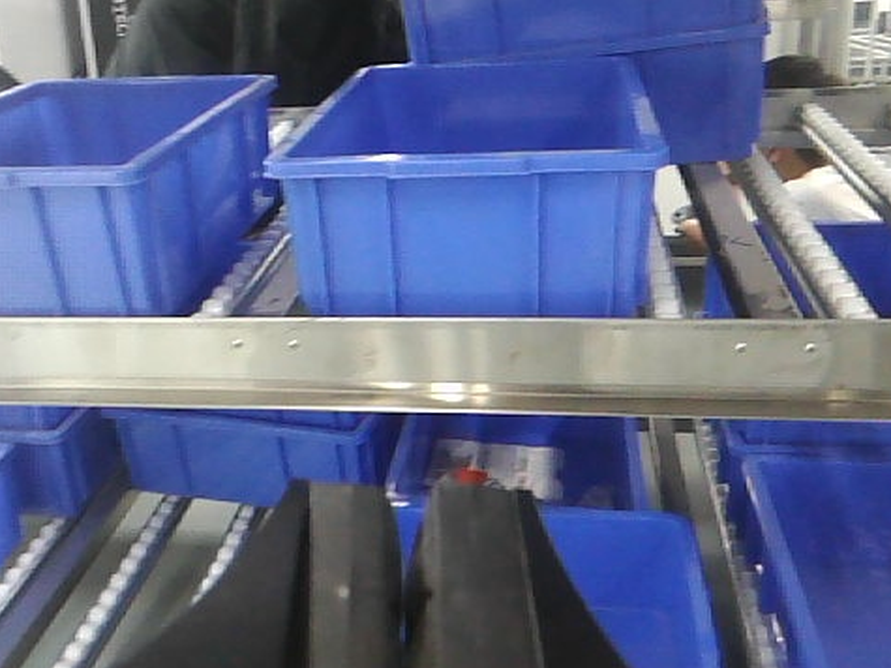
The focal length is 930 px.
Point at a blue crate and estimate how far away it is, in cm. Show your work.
Location: (458, 188)
Edges: (286, 187), (651, 187)
Span in pixels = 651 - 286 = 365 px
Actual span ≈ 31.1 cm
Distance from the camera = focal length * actual span / span in pixels = 930 * 31.1 / 365 = 79.2 cm
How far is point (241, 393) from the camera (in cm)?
89.7
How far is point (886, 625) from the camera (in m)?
1.193
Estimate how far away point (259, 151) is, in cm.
117.4
